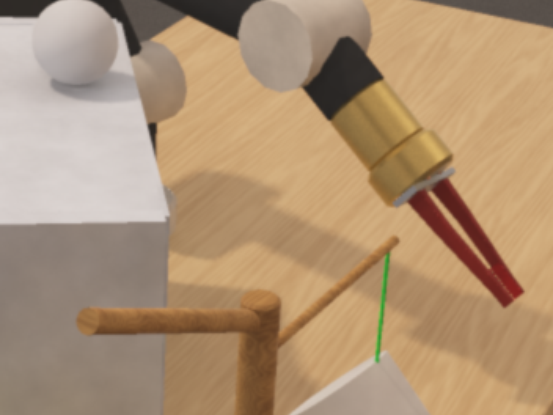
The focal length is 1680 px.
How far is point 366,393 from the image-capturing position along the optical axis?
1.108m

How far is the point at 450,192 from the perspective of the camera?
4.721 ft

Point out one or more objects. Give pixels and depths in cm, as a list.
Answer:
- ball (74,41): 129.6 cm

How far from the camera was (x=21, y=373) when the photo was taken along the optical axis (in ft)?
3.815

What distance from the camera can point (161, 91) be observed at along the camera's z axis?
160.1 cm

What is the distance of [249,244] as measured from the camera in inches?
65.60

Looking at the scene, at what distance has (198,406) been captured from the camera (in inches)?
54.89

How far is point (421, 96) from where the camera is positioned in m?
2.053

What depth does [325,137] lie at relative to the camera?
192.0 cm
